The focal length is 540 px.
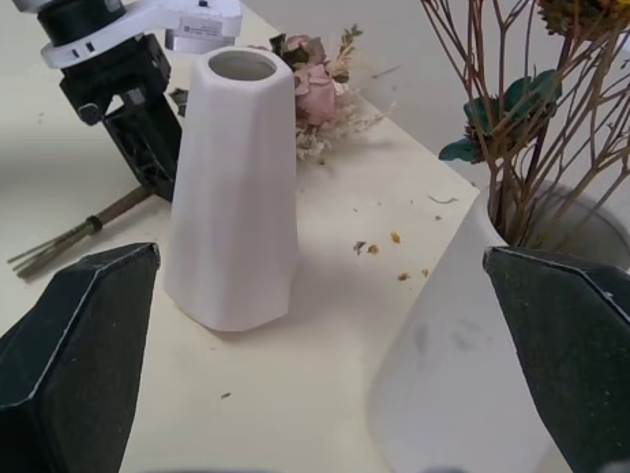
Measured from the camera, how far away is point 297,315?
12.77 inches

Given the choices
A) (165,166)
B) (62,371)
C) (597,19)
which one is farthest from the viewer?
(165,166)

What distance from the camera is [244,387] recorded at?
11.23 inches

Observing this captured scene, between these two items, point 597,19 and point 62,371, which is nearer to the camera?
point 62,371

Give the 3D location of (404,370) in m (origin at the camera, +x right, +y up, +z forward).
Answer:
(0.039, -0.058, 0.242)

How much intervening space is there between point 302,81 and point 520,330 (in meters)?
0.337

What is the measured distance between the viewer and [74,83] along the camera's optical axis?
30.1cm

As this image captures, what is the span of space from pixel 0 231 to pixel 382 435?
266mm

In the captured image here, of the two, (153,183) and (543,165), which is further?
(153,183)

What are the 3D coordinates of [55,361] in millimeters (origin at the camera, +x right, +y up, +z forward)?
(-29, -14, 60)

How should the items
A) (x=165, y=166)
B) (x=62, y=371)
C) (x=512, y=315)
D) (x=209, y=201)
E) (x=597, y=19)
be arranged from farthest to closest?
(x=165, y=166)
(x=209, y=201)
(x=597, y=19)
(x=512, y=315)
(x=62, y=371)

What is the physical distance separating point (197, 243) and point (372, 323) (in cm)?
12.4

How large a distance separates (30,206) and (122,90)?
11.5 cm

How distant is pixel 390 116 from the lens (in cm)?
51.6

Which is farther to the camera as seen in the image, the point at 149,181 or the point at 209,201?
the point at 149,181

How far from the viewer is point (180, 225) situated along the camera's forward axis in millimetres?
263

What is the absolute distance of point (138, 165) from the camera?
0.348 m

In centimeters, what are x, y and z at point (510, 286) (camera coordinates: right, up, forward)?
(3.5, -0.9, 10.0)

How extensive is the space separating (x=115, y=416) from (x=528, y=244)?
169mm

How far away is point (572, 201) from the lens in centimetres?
19.5

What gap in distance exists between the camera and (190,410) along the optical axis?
0.271 metres

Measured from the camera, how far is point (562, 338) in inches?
3.29

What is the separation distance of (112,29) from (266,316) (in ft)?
0.591
